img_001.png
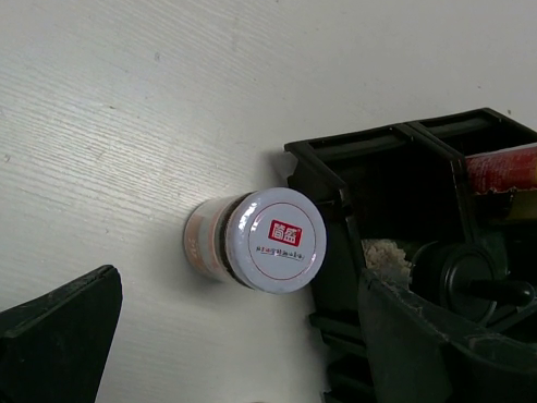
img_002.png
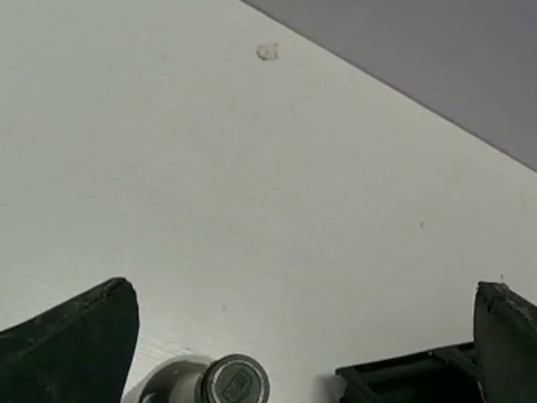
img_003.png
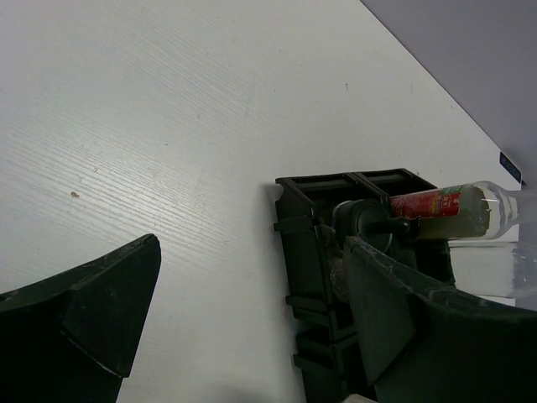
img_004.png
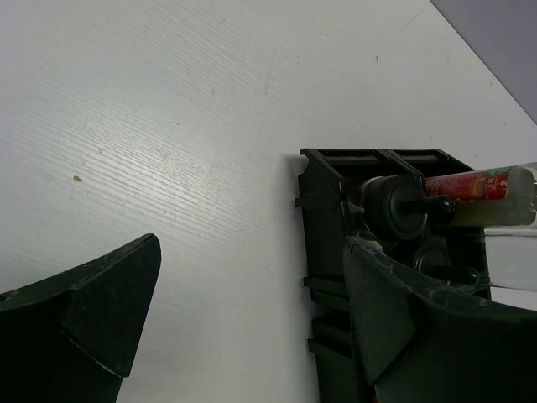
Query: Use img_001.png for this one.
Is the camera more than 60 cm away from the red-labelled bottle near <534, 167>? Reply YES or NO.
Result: NO
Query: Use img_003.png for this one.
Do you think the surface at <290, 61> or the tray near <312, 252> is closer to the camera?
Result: the tray near <312, 252>
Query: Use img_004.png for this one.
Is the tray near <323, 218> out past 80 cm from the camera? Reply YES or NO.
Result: NO
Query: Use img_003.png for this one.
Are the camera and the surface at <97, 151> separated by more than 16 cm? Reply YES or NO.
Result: YES
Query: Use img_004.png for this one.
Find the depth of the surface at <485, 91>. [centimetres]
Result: 59.5 cm
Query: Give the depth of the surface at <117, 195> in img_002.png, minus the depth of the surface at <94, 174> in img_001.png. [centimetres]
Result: 28.1 cm
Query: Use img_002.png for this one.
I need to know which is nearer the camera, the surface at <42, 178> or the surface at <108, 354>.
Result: the surface at <108, 354>
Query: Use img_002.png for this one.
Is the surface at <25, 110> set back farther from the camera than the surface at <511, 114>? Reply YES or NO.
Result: NO
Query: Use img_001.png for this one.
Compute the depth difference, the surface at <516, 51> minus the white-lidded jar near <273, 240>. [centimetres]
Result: 28.0 cm
